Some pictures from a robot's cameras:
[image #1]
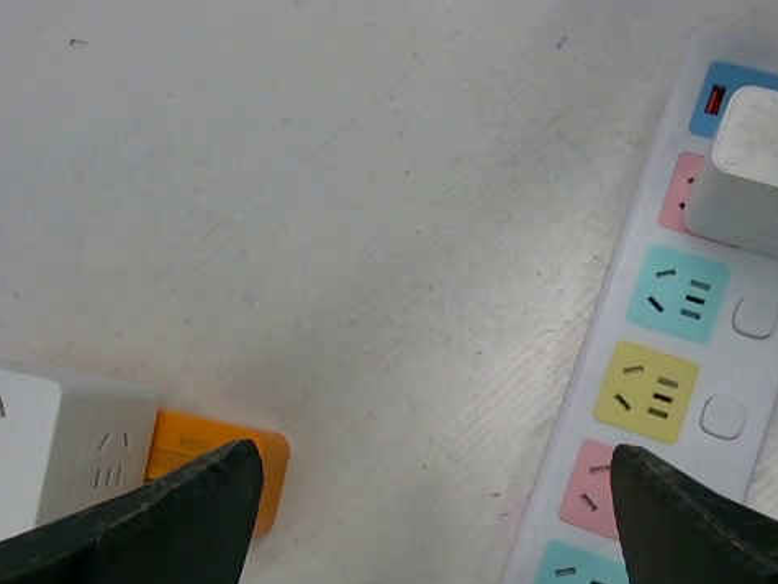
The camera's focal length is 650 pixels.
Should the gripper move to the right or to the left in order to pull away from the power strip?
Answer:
left
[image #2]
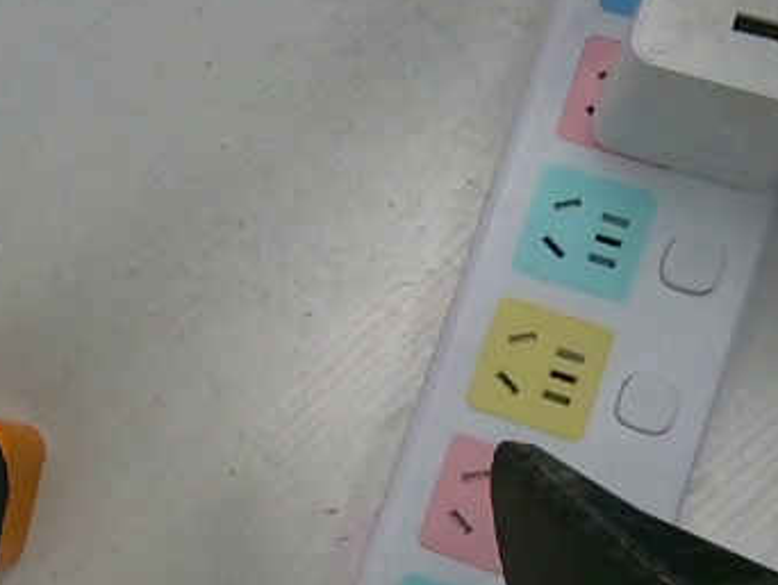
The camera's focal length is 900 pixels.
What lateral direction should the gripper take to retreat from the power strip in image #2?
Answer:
left
